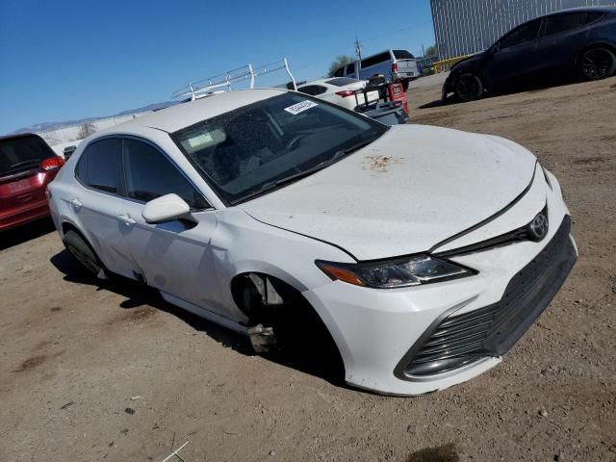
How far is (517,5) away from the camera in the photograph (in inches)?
1176

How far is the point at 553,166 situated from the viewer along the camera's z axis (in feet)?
16.9

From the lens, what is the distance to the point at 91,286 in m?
5.04

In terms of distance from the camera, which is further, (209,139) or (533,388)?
(209,139)

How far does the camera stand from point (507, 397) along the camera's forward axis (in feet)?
7.32

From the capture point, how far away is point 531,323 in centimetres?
229

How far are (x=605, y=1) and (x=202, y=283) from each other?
95.3 feet

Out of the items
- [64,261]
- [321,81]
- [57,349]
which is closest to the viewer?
[57,349]

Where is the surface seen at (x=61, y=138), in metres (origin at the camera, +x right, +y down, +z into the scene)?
(-15.76, -5.93, 31.30)

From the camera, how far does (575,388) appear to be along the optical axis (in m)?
2.18

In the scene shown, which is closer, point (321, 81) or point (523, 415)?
point (523, 415)

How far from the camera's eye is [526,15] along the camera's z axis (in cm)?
2952

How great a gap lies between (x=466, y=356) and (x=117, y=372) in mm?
2296

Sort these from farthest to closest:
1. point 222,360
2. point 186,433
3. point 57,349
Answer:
point 57,349, point 222,360, point 186,433

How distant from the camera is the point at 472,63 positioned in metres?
11.5

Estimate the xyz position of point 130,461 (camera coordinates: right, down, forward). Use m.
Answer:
(-0.88, 1.14, 2.42)

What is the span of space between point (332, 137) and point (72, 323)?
277 cm

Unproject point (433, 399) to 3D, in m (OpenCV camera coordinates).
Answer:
(0.60, 0.80, 2.33)

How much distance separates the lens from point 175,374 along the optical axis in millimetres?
3086

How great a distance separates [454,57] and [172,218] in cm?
3452

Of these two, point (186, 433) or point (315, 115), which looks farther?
point (315, 115)

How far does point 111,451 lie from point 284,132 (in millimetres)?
2161

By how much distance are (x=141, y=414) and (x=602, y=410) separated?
2.30 meters
